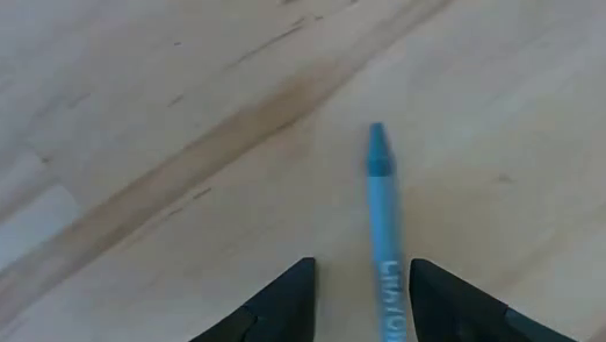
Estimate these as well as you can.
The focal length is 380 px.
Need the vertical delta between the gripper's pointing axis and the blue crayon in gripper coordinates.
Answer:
Up 1.1 inches.
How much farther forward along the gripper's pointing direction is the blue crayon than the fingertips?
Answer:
Approx. 0.3 inches.
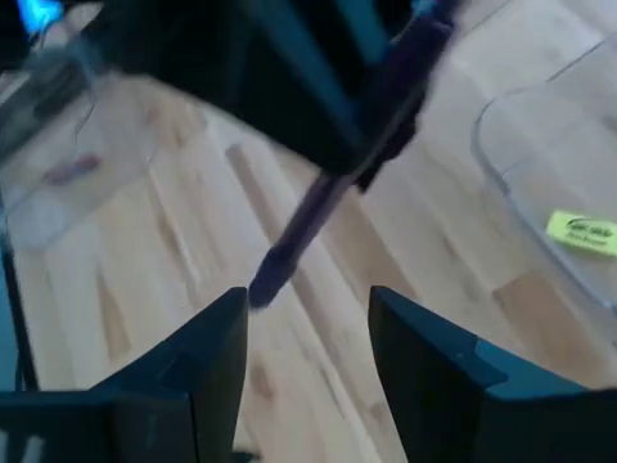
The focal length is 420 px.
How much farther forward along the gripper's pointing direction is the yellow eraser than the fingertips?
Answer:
Approx. 6.6 inches.
